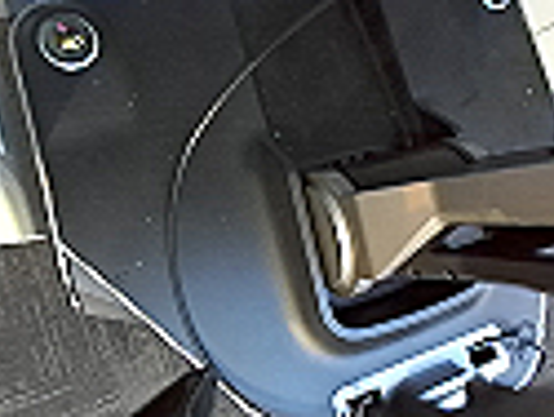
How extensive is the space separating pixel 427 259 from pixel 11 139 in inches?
16.49

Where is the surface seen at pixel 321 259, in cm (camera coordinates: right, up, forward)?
(4.4, -5.1, 40.1)

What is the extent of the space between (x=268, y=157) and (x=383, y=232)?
164 mm

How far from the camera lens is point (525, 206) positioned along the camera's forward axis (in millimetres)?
213

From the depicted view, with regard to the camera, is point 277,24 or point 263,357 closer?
point 263,357

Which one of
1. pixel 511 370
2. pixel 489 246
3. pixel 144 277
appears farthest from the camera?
pixel 511 370

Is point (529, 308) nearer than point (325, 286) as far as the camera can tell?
No

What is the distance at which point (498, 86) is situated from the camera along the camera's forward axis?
55.4 centimetres

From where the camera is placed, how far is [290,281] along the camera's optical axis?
41.9 centimetres

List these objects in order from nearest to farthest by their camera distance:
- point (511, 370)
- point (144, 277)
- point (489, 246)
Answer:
1. point (489, 246)
2. point (144, 277)
3. point (511, 370)

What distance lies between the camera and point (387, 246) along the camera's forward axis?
0.316 metres

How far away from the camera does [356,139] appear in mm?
504

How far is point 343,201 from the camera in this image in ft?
1.155

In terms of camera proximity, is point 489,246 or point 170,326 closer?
point 489,246

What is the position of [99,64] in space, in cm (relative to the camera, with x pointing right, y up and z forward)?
(-18.1, 14.7, 40.3)

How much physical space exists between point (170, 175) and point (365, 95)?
0.912 feet

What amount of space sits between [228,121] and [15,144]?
223mm

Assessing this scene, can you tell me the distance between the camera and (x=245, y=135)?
0.436m

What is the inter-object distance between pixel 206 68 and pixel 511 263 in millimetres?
348

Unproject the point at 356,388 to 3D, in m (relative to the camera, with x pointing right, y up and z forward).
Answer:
(0.085, -0.193, 0.423)

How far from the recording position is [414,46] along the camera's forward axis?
52.4 centimetres

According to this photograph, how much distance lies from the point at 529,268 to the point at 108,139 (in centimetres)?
36.7

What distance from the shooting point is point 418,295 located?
47.1cm
